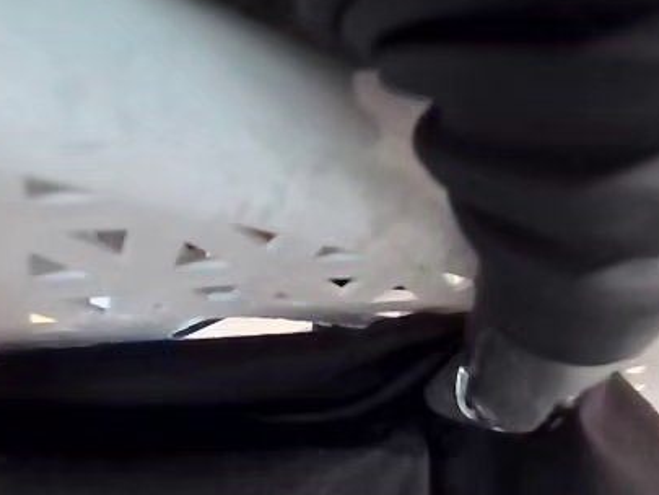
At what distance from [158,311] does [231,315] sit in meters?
0.015

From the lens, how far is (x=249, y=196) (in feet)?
0.262

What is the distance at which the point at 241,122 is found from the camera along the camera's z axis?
73 mm

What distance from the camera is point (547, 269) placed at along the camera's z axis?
75 mm

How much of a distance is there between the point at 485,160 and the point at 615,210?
0.054 ft

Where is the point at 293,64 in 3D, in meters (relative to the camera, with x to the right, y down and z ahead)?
(-0.005, -0.024, 0.070)

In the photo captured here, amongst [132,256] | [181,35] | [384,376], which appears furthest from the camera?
[384,376]

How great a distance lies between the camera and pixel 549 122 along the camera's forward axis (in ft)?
0.184

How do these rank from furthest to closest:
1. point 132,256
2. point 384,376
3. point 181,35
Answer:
point 384,376, point 132,256, point 181,35

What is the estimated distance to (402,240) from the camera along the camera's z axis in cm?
9.6

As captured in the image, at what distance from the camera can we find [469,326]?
4.26 inches

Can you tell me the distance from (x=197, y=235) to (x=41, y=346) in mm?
55

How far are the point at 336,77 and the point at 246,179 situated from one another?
2.0cm

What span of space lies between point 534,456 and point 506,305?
0.224 ft

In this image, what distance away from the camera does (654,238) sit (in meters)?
0.063

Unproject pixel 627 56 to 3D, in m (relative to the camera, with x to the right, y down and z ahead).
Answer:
(0.027, -0.017, 0.047)

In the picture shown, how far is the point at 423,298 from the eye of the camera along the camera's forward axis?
11.4cm

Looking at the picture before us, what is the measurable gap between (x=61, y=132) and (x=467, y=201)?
56 mm

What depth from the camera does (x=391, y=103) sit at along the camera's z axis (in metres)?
0.076

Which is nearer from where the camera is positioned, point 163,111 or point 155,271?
point 163,111

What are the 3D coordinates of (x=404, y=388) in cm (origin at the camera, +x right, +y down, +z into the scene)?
(2.1, 3.9, 13.2)

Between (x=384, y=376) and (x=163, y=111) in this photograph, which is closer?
(x=163, y=111)

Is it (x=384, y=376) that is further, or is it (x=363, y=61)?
(x=384, y=376)
